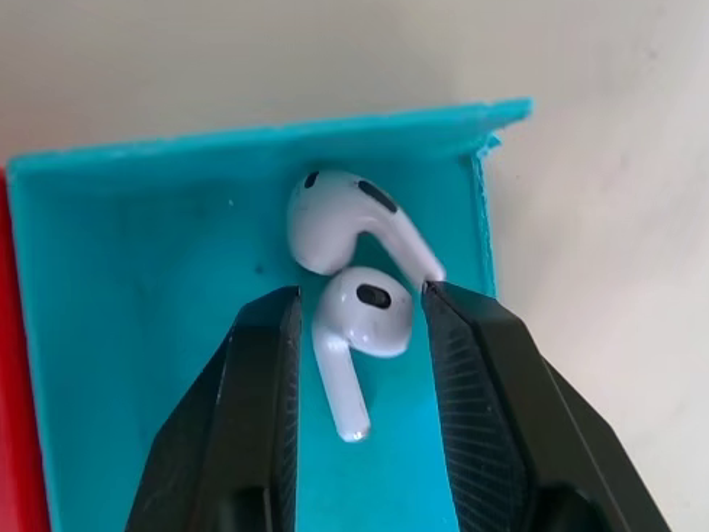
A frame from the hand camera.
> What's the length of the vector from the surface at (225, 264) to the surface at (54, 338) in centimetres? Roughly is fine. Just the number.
4
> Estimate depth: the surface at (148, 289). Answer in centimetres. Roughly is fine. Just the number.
11
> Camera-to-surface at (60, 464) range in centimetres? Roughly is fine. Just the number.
8
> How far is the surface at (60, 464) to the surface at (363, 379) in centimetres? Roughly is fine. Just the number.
6
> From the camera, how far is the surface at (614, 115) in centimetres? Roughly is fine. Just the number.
13
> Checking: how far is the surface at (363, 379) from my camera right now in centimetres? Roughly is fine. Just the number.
12
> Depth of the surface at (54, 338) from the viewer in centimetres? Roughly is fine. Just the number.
8
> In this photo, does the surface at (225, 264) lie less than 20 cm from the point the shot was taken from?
Yes.
